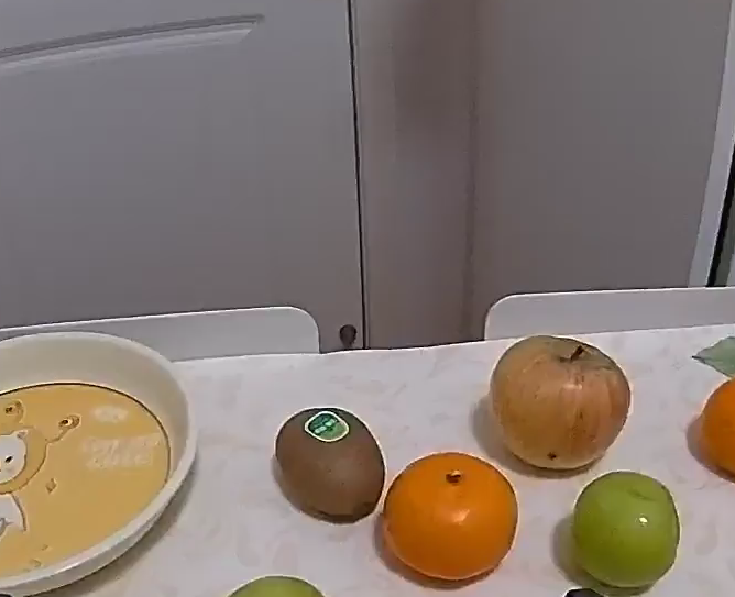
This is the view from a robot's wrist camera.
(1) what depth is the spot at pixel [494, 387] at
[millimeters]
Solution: 418
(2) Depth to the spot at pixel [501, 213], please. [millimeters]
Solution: 1236
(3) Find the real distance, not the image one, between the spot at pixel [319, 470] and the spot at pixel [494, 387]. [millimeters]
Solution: 101
